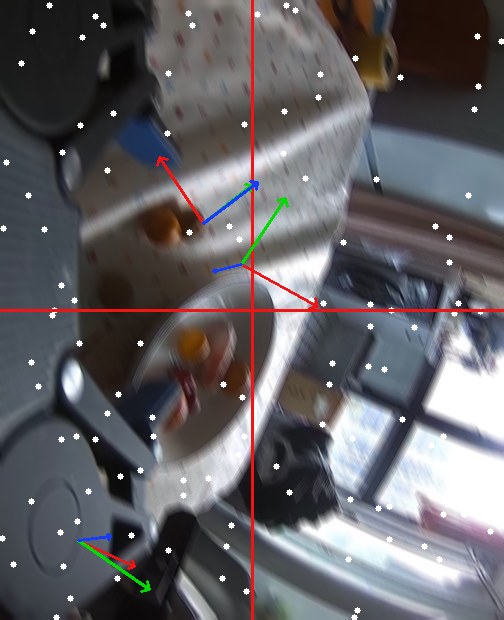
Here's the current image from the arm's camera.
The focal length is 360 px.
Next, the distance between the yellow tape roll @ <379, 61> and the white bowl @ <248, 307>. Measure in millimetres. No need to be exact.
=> 359
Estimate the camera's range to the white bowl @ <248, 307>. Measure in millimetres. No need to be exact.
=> 368
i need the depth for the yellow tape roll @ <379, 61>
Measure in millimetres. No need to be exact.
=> 367
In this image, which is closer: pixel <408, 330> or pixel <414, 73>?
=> pixel <414, 73>
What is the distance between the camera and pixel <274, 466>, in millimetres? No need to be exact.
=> 1215
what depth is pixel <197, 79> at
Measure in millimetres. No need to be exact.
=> 228
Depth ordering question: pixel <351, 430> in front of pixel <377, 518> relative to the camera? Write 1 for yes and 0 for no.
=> 0
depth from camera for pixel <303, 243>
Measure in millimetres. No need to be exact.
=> 451
